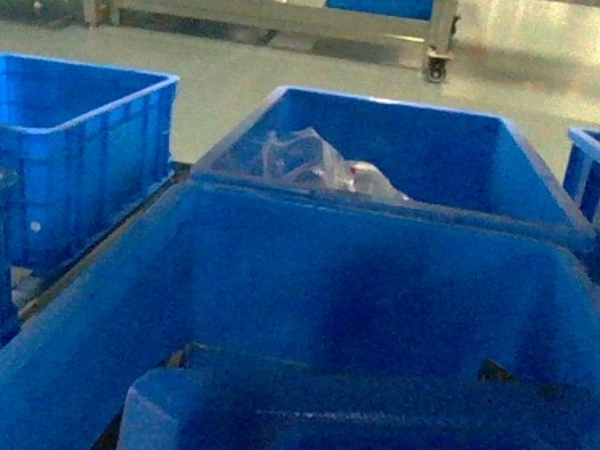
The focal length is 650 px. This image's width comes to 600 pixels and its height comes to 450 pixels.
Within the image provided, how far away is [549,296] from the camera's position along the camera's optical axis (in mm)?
491

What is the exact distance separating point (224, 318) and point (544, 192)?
1.133 ft

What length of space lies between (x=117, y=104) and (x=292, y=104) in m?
0.293

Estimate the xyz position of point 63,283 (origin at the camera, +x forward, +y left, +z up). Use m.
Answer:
(0.686, 0.257, -0.063)

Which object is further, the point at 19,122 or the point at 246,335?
the point at 19,122

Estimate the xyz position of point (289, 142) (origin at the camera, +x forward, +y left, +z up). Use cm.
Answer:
(80.8, 1.4, 10.2)

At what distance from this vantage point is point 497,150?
923 mm

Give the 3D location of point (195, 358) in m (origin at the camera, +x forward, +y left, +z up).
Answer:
(0.567, 0.093, -0.119)

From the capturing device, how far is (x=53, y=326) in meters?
0.318

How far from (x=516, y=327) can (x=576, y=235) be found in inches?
3.59

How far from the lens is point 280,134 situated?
0.915 m

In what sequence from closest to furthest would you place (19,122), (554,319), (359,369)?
(554,319), (359,369), (19,122)

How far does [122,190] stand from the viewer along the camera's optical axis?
33.12 inches

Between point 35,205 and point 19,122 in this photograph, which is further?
point 19,122

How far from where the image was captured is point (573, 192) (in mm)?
905

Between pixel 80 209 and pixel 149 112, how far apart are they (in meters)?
0.236

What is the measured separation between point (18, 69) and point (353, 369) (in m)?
0.773

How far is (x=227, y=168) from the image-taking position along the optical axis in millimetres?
631

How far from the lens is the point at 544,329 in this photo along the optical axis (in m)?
0.486

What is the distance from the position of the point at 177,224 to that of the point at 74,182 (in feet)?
0.814

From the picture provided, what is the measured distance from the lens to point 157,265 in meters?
0.472

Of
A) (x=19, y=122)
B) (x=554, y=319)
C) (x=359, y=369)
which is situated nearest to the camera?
(x=554, y=319)
